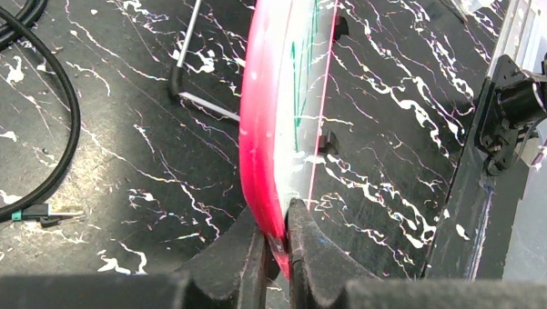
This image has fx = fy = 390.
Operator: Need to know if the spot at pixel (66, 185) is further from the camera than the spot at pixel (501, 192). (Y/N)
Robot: N.
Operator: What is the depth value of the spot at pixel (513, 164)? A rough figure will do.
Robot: Estimated at 22 inches.
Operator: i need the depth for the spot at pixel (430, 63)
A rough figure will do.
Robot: I'd say 21 inches.
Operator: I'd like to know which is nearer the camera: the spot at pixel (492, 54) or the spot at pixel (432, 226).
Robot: The spot at pixel (432, 226) is nearer.
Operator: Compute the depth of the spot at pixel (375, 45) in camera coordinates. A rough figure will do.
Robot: I'd estimate 19 inches.
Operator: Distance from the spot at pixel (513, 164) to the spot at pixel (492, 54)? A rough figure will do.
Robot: Roughly 7 inches.
